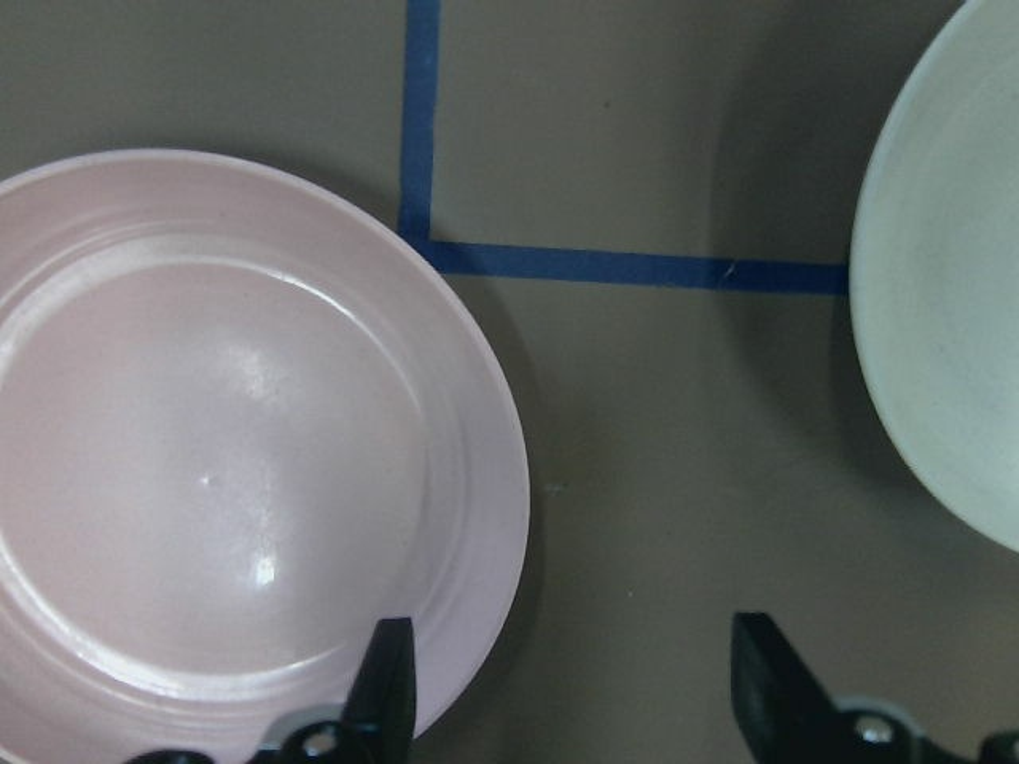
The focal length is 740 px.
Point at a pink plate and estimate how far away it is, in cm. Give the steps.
Position in the image: (263, 444)
Endpoints: (264, 167), (264, 729)
Size in pixels = 729 − 167 = 562 px
Physical size ≈ 18.0 cm
Distance = focal length × physical size / size in pixels = 740 × 18.0 / 562 = 23.7 cm
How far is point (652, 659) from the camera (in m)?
0.260
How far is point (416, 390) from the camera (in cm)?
23.3
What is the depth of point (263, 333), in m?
0.230
